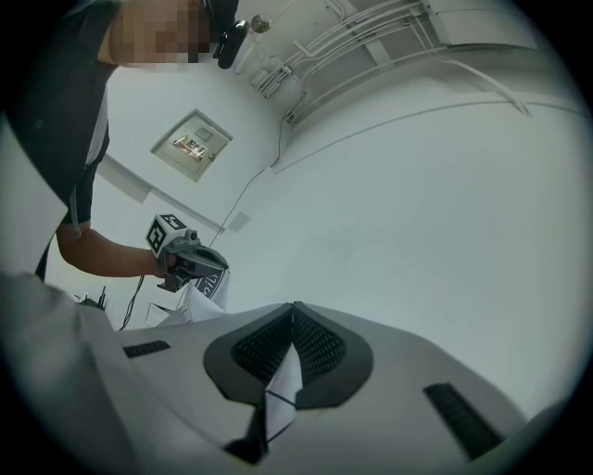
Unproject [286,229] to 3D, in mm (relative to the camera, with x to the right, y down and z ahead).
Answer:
(-46, -29, 662)

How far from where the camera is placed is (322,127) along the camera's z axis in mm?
1069

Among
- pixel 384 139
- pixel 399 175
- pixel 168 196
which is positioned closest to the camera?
pixel 399 175

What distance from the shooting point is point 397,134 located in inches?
18.10

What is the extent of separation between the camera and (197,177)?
95.7 centimetres

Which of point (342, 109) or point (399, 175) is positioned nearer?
point (399, 175)

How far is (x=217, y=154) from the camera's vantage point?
1047mm

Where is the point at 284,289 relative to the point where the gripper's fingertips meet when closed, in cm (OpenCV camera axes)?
(-3.3, 13.8, 37.0)

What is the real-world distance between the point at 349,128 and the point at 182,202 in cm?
128.6

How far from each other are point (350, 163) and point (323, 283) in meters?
0.534

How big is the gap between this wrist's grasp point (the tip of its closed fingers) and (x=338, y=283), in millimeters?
289

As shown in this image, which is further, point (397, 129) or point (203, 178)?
point (203, 178)

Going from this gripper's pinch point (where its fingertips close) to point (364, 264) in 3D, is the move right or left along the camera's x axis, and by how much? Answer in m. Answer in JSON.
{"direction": "right", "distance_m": 0.182}

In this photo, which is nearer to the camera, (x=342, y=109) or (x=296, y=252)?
(x=296, y=252)

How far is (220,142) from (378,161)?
51.41 inches

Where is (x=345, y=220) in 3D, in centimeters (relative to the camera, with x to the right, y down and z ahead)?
(16.3, -5.2, 45.2)

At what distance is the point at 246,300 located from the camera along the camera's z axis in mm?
598

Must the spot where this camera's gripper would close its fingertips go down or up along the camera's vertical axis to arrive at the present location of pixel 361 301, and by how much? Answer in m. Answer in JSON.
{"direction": "down", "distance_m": 0.102}

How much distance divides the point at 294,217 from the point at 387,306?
0.524 metres

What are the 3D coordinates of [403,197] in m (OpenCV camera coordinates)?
(0.309, -0.112, 0.340)

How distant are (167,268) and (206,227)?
3.017ft

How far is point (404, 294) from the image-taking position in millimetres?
240

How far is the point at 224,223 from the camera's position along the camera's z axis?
3.550 feet

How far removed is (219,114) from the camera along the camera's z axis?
38.60 inches

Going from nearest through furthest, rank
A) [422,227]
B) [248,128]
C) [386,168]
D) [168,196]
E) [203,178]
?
[422,227] → [386,168] → [168,196] → [203,178] → [248,128]

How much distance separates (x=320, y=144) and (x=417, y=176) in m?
0.789

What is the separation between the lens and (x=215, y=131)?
3.326 ft
